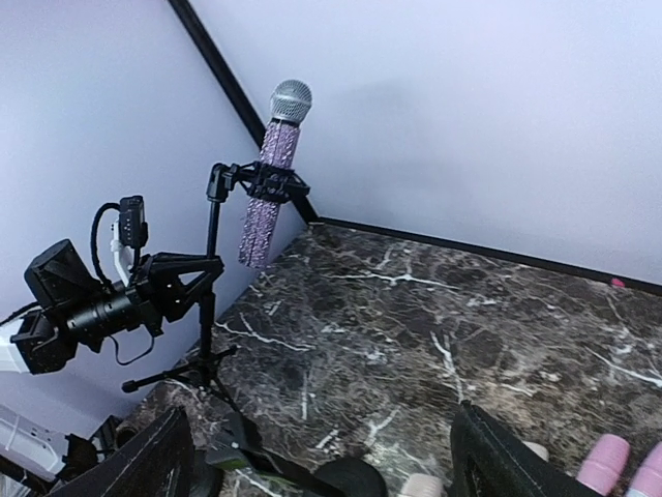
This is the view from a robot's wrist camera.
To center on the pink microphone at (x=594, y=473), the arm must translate right.
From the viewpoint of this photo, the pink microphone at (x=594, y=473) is 22.7 centimetres away.
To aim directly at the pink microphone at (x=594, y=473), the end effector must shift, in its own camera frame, down.
